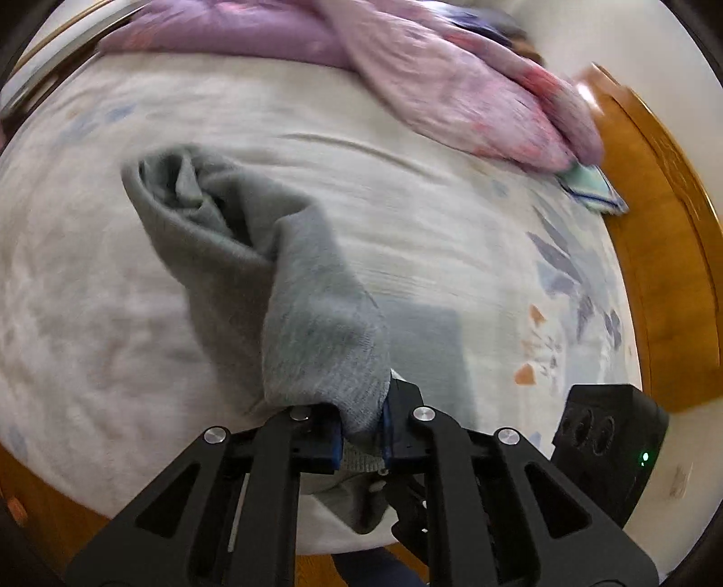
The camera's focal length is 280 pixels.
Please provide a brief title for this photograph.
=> Gripper Holding Fabric in a Bedroom
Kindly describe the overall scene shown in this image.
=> A black gripper holds a piece of grey fabric above a bed covered with a pale patterned sheet. Pink and purple bedding lies along the far side of the bed, and a brown wooden panel stands at the right. The view has the curved appearance of a wide-angle lens.
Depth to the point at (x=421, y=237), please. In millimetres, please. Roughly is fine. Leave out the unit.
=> 428
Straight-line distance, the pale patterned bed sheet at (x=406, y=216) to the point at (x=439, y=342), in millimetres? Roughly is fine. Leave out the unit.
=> 205
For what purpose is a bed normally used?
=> A bed is normally used for sleeping or resting.
